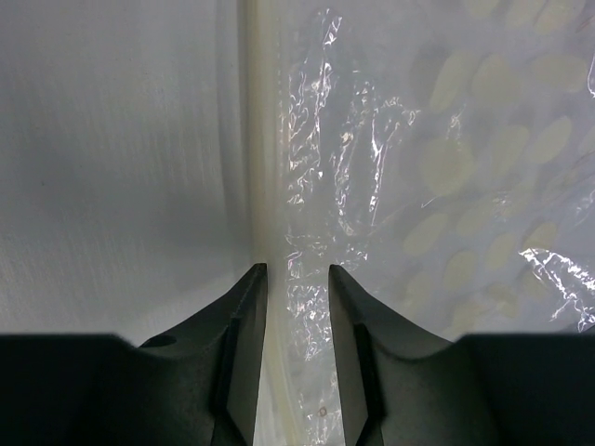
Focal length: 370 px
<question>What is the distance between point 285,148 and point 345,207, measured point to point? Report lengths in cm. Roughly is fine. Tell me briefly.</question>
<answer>Somewhere around 4 cm.</answer>
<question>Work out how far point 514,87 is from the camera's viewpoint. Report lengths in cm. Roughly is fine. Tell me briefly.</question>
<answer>That's 17 cm.</answer>
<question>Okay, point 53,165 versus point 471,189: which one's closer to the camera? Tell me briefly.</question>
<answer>It looks like point 53,165 is nearer.</answer>
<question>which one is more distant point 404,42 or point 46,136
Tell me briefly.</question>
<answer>The more distant is point 404,42.</answer>
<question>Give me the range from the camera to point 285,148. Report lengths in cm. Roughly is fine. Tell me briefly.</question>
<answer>It's about 14 cm away.</answer>
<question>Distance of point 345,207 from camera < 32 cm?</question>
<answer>Yes</answer>
